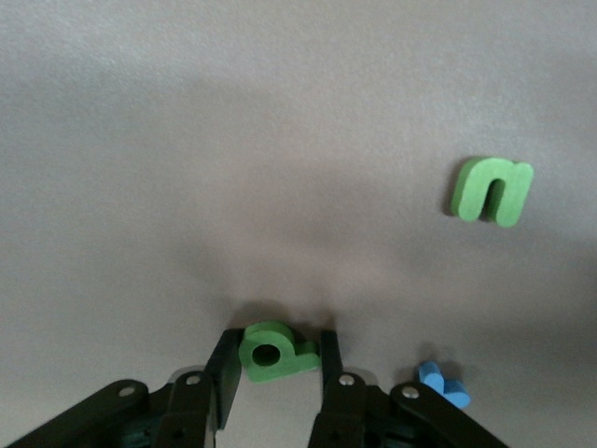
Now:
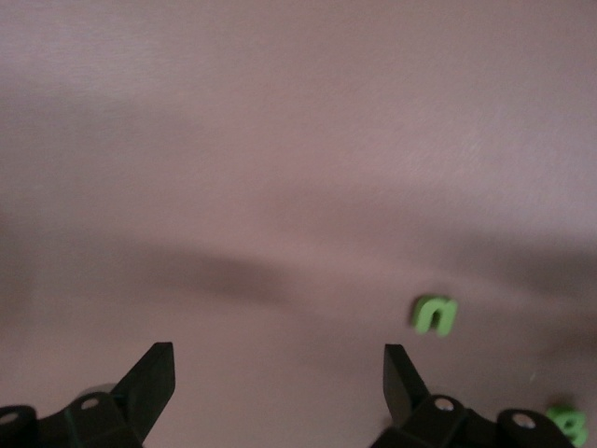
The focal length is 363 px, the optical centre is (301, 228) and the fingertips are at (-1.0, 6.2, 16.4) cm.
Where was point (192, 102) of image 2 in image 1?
out of view
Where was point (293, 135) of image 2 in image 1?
out of view
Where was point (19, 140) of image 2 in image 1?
out of view
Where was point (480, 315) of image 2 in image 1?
[573, 196]
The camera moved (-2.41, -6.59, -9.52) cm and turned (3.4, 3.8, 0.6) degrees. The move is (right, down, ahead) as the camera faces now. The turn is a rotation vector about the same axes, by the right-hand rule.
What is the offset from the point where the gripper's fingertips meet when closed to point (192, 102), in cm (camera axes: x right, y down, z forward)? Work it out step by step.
In image 1: out of view, so can't triangulate
Depth ≈ 20.0 cm
Right of the camera = (x − centre x) × depth / focal length = (192 − 301) × 20.0 / 363 = -6.0 cm
Down from the camera = (y − centre y) × depth / focal length = (102 − 228) × 20.0 / 363 = -6.9 cm
Offset = (right, down, depth) − fingertips = (-6.0, -6.9, 20.0) − (-1.0, 6.2, 16.4) = (-5.0, -13.1, 3.6) cm
Is that point where the fingertips would close? no
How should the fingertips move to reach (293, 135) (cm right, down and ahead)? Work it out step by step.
In image 1: out of view, so can't triangulate
Depth ≈ 20.7 cm
Right of the camera = (x − centre x) × depth / focal length = (293 − 301) × 20.7 / 363 = -0.5 cm
Down from the camera = (y − centre y) × depth / focal length = (135 − 228) × 20.7 / 363 = -5.3 cm
Offset = (right, down, depth) − fingertips = (-0.5, -5.3, 20.7) − (-1.0, 6.2, 16.4) = (0.5, -11.5, 4.3) cm
Is that point where the fingertips would close? no
